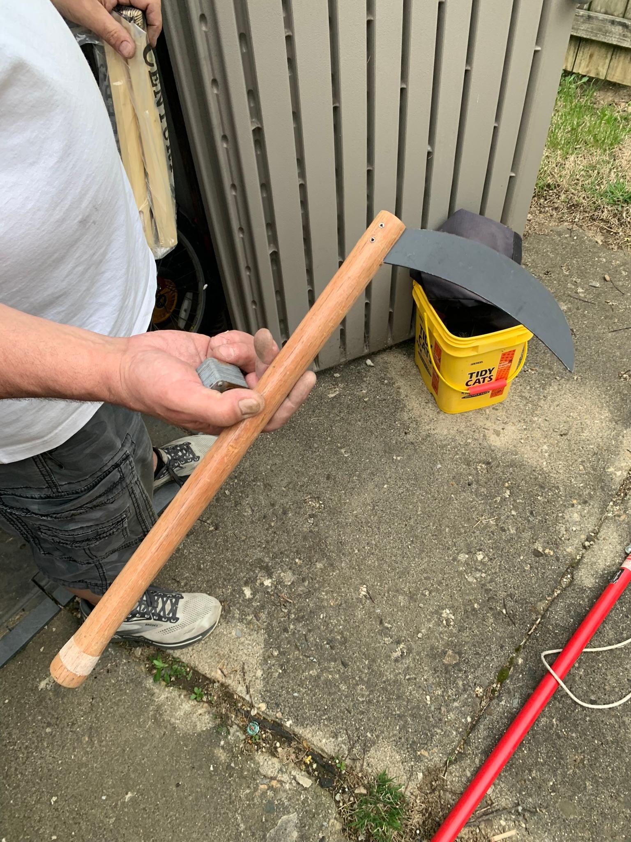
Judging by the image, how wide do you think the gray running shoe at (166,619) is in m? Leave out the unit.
0.10
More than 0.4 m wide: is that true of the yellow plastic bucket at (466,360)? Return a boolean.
false
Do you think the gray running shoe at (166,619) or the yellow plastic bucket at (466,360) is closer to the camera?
gray running shoe
